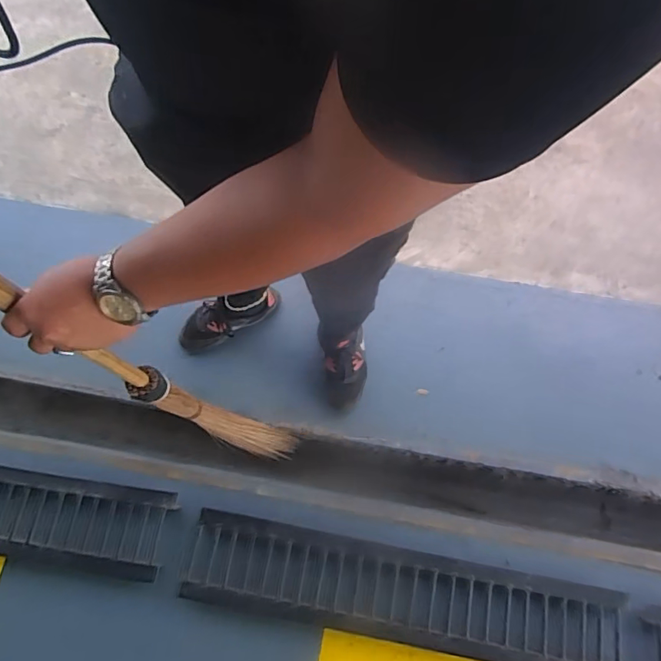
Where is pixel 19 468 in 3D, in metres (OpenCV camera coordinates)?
(-0.745, 0.331, 1.173)

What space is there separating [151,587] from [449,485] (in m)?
0.727

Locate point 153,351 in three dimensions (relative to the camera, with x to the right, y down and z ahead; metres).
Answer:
(-0.442, 0.054, 1.210)

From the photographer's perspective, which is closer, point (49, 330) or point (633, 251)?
point (49, 330)

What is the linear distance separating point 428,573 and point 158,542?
0.611m

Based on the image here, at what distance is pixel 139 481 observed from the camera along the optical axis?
45.31 inches

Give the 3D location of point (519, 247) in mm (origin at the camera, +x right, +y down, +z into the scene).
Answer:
(546, -238, 1324)

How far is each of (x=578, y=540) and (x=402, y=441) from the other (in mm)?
479

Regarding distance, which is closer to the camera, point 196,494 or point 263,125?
point 263,125

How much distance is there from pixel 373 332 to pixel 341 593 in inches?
24.11

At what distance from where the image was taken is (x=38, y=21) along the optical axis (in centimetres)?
166.6

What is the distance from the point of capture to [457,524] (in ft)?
3.634

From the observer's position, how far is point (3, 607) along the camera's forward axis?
3.743ft

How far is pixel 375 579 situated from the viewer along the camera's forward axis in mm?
1039

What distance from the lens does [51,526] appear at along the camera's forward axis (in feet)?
3.605

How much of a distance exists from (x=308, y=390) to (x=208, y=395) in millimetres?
264

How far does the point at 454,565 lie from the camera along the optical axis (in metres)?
1.051

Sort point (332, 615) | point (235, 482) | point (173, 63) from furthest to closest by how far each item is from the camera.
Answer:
point (235, 482) > point (332, 615) > point (173, 63)

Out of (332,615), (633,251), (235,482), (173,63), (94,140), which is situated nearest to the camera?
(173,63)

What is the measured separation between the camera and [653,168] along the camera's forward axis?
1.403m

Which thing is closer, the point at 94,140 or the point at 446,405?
the point at 446,405

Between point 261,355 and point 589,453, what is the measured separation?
86.4 cm

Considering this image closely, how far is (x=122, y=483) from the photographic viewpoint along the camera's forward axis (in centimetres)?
114.7
